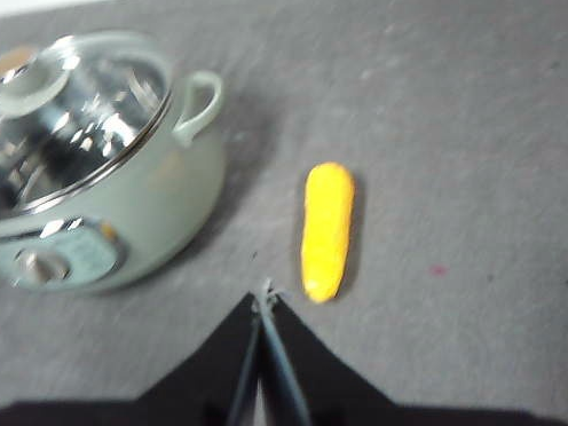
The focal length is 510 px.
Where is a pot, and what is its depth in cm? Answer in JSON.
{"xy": [97, 206], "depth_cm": 39.6}
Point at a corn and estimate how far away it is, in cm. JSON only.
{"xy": [328, 230], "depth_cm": 42.1}
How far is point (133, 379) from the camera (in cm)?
42.7
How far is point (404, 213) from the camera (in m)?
0.449
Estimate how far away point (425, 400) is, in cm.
35.1
